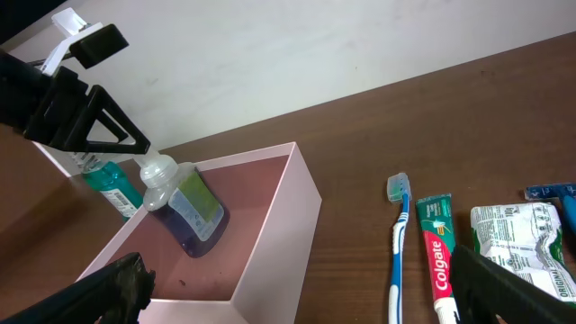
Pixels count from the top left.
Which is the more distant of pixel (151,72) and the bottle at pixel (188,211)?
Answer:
That's pixel (151,72).
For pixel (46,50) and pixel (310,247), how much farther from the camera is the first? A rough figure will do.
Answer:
The gap is 38 cm.
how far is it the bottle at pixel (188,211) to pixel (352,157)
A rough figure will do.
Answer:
About 24 cm apart.
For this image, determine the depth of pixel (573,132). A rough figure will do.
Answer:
Depth: 31 cm.
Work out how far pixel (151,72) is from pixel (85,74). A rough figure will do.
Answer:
I get 19 cm.
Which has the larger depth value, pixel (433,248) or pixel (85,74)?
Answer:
Pixel (85,74) lies farther out.
